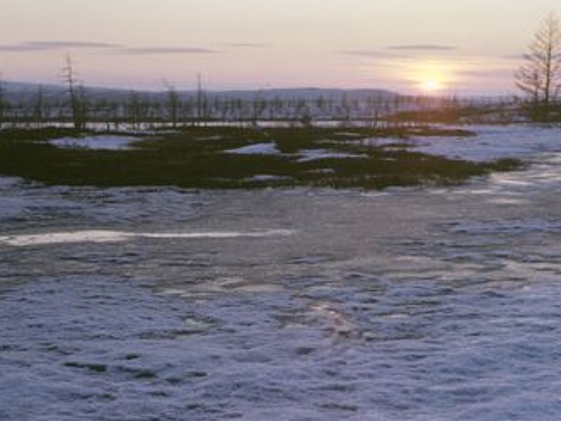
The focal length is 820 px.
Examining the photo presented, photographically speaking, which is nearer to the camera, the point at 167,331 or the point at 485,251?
the point at 167,331

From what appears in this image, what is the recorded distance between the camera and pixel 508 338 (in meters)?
7.74

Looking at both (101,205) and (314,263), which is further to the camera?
(101,205)

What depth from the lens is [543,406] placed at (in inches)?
236

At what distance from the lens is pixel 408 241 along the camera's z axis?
44.5 feet

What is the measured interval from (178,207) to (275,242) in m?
5.15

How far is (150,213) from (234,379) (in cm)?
1071

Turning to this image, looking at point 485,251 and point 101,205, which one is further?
point 101,205

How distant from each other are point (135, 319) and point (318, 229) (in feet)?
21.4

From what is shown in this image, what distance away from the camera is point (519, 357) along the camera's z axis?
284 inches

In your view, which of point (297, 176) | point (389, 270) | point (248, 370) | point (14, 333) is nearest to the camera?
point (248, 370)

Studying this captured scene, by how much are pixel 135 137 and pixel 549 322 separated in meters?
37.0

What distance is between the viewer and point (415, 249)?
504 inches

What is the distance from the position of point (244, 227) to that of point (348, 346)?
7748 millimetres

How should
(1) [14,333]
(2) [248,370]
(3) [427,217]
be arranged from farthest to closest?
(3) [427,217]
(1) [14,333]
(2) [248,370]

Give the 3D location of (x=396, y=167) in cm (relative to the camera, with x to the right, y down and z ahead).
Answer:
(383, -141, 2697)

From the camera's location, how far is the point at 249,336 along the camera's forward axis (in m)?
8.06

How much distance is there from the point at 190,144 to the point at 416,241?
2538 centimetres

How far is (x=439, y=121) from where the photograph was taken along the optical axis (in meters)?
75.6

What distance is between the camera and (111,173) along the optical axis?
25.4 m

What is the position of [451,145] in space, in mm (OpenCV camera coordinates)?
(8080, -3068, 38481)

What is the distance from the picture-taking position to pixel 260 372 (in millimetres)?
6925

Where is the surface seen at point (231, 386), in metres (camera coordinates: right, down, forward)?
(-0.39, 1.39, 6.65)
